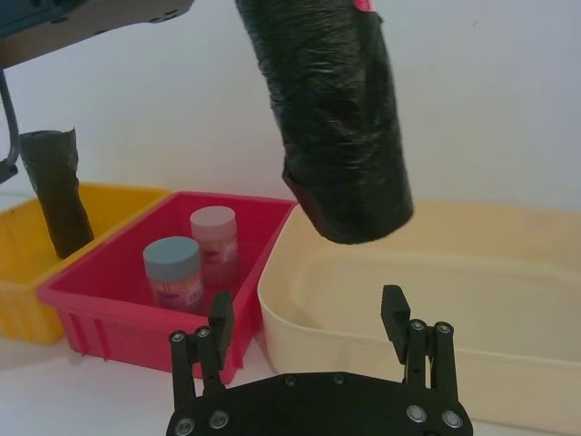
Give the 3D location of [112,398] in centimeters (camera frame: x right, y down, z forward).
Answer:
(-14.7, 14.7, 28.8)

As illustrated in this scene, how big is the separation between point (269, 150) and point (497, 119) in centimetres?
28.1

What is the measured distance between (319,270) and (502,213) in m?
0.220

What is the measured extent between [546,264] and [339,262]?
0.777ft

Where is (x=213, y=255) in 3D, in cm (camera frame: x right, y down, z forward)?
(-8.5, 4.1, 38.9)

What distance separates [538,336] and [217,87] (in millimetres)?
451

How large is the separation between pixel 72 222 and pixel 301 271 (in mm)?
285

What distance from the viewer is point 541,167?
420 mm

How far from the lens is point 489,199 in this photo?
44.9 cm

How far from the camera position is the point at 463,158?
437mm

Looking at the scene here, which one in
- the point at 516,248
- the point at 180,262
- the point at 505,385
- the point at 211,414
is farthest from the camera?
the point at 516,248

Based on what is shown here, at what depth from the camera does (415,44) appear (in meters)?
0.388

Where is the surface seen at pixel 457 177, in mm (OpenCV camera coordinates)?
(209, -51, 448)

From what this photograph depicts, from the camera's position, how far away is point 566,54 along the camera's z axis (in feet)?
1.186

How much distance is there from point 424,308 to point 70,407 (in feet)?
1.074

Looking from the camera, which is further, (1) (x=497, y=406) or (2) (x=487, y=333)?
(2) (x=487, y=333)

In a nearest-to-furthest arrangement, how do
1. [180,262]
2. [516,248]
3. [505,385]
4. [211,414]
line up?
[211,414] → [505,385] → [180,262] → [516,248]

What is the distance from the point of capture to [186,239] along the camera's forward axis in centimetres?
34.1

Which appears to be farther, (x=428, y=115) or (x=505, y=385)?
(x=428, y=115)

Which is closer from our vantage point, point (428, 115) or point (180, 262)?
point (180, 262)

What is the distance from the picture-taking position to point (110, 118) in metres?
0.519

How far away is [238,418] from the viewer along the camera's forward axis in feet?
0.329

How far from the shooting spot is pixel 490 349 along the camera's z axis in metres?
0.317
